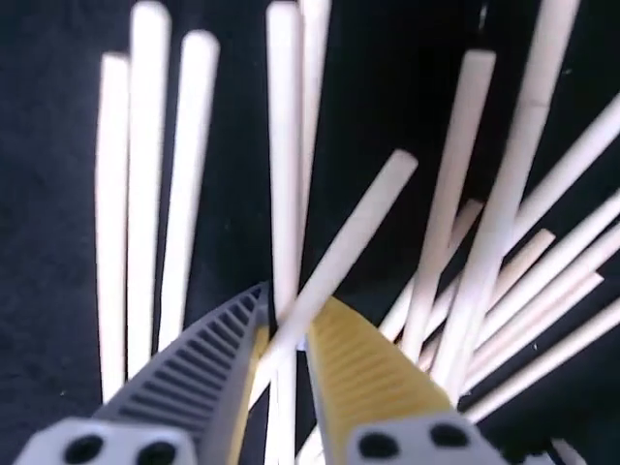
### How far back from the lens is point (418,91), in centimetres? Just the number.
8.9

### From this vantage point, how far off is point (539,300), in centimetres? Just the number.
13.0

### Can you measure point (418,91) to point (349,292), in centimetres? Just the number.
5.7

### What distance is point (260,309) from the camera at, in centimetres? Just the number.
11.1

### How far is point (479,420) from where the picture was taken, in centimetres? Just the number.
17.3

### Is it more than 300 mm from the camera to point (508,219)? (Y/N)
N

